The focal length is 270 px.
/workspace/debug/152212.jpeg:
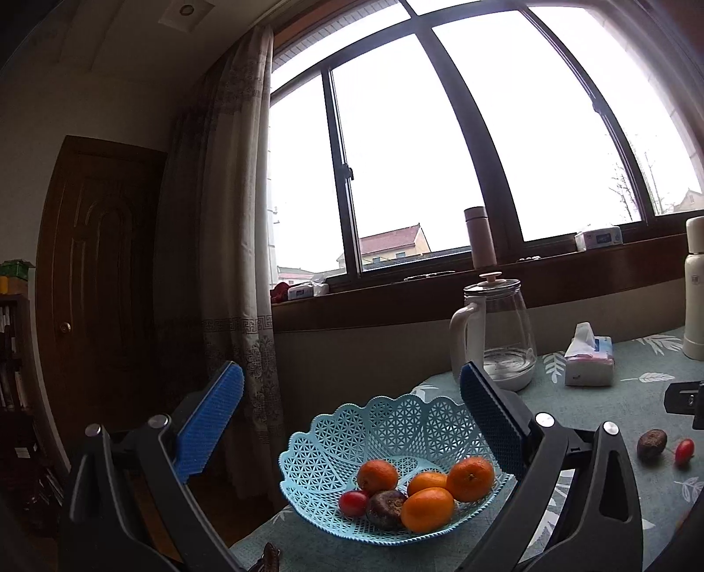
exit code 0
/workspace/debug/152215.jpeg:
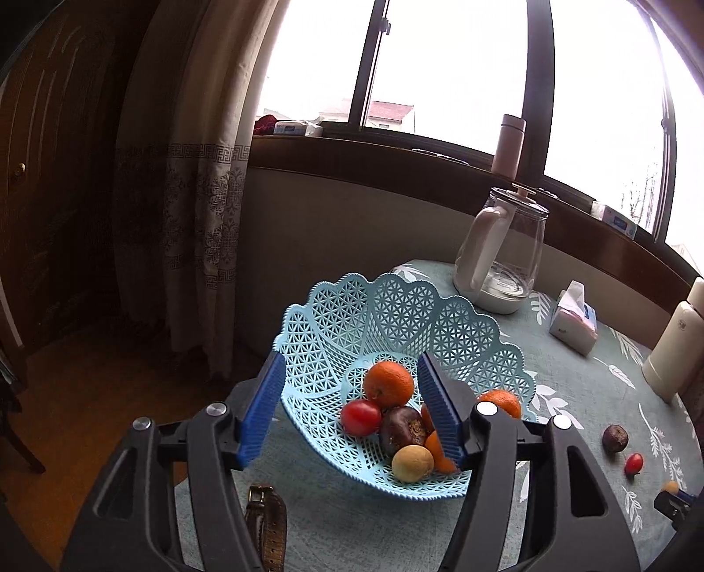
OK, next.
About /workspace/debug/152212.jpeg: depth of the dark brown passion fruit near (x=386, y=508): 6.4 inches
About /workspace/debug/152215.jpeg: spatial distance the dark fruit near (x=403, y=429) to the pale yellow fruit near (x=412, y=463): 1.2 inches
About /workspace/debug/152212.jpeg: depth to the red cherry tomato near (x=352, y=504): 7.0 inches
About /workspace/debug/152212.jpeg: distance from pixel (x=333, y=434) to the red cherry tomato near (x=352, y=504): 4.2 inches
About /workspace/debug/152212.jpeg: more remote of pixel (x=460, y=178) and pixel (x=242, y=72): Pixel (x=242, y=72)
